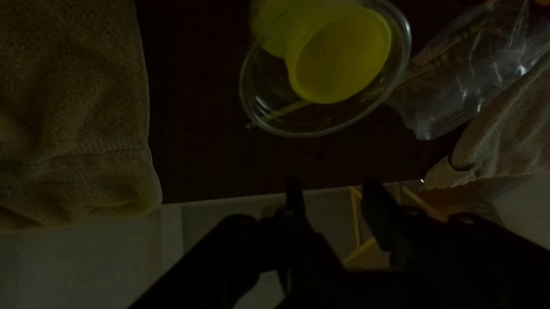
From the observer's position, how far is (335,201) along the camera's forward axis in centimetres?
166.8

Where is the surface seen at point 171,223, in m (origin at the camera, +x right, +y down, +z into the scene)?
(-0.548, 0.346, 1.628)

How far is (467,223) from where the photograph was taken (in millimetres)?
116

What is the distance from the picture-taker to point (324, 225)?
5.268 ft

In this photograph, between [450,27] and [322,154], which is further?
[322,154]

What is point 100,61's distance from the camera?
0.791 feet

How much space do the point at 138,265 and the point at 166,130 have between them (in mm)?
1419

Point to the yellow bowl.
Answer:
(339, 59)

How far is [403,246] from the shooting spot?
0.110m

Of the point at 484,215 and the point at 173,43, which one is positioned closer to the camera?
the point at 173,43

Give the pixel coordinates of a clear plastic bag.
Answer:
(469, 85)

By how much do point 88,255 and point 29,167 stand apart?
1431 millimetres

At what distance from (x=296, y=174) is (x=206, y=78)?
0.220 meters

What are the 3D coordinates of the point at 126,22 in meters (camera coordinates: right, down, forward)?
(-0.105, -0.093, 0.220)

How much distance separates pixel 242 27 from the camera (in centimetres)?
25.1

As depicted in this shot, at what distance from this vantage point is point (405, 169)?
20.65 inches

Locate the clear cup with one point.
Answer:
[301,134]

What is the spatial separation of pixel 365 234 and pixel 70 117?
4.340 feet

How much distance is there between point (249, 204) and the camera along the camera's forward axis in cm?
175.5
